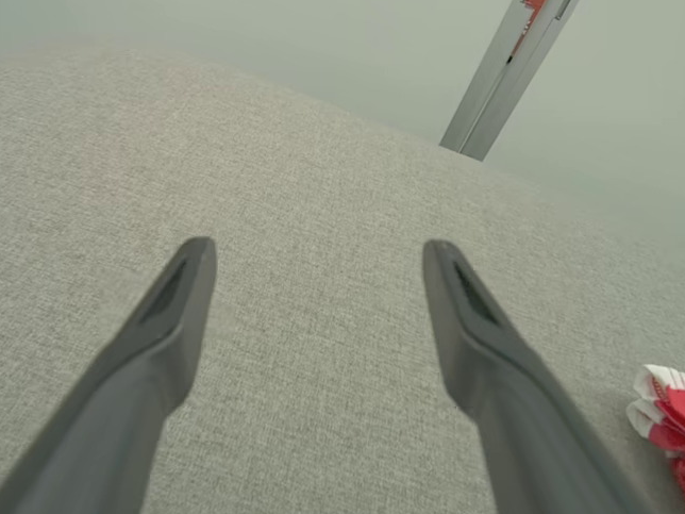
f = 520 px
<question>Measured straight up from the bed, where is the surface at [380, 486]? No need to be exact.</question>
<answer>Relative to the bed, the height of the surface at [380, 486] is 0 inches.</answer>
